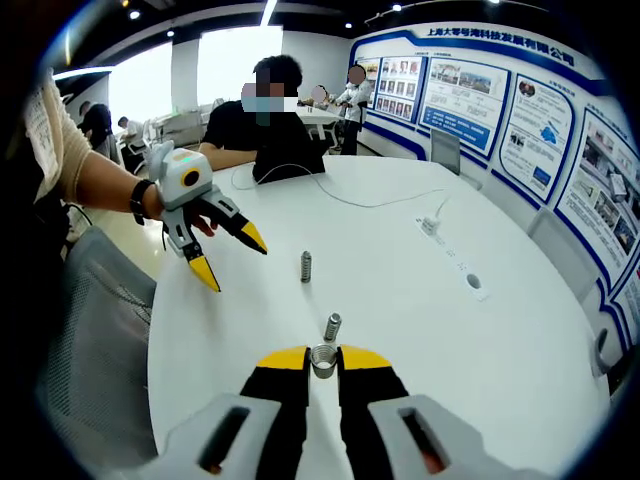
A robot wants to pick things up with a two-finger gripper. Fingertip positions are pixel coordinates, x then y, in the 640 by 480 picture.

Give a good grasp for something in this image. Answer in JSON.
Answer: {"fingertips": [[420, 217], [442, 228]]}

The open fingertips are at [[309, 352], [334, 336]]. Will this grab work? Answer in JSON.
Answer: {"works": false, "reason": "finger_hits_object"}

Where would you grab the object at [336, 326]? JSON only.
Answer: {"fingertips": [[318, 325], [346, 333]]}

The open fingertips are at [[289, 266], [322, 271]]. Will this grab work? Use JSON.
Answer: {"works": true}

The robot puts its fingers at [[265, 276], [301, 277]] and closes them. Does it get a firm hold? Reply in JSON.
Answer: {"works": false, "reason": "finger_hits_object"}

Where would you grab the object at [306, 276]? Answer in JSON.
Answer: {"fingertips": [[289, 267], [322, 269]]}

